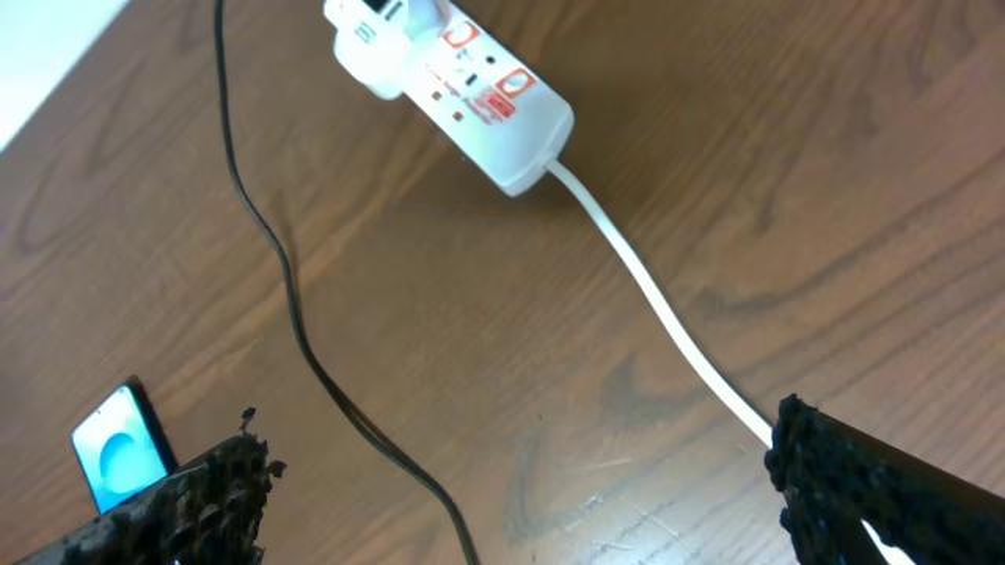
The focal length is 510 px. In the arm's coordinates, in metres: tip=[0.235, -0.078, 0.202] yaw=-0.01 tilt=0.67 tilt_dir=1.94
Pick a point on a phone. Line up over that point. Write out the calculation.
Phone: at (120, 441)
Going straight down, the gripper lands at: (602, 408)
Gap right in the picture ≈ -0.360 m
Gap up in the picture ≈ -0.033 m
Picture right, in the arm's axes = (cos(yaw), sin(yaw)) = (cos(-0.01), sin(-0.01)) = (1.000, -0.010)
Picture up, in the arm's axes = (-sin(yaw), cos(yaw)) = (0.010, 1.000)
Move = gap right × picture right + gap up × picture up = -0.360 × (1.000, -0.010) + (-0.033) × (0.010, 1.000) = (-0.360, -0.029) m
Goal = tip + move = (0.235, -0.078) + (-0.360, -0.029) = (-0.125, -0.107) m
Distance to move = √((-0.360)² + (-0.029)²) = 0.361 m
Already lined up (within 0.02 m)? 0.361 ≥ 0.02, so no
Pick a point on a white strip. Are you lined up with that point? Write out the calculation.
White strip: at (647, 287)
Going straight down, the gripper lands at: (602, 408)
Gap right in the picture ≈ 0.027 m
Gap up in the picture ≈ 0.069 m
Picture right, in the arm's axes = (cos(yaw), sin(yaw)) = (cos(-0.01), sin(-0.01)) = (1.000, -0.010)
Picture up, in the arm's axes = (-sin(yaw), cos(yaw)) = (0.010, 1.000)
Move = gap right × picture right + gap up × picture up = 0.027 × (1.000, -0.010) + 0.069 × (0.010, 1.000) = (0.028, 0.069) m
Goal = tip + move = (0.235, -0.078) + (0.028, 0.069) = (0.263, -0.009) m
Distance to move = √(0.028² + 0.069²) = 0.074 m
Lined up (within 0.02 m)? 0.074 ≥ 0.02, so no
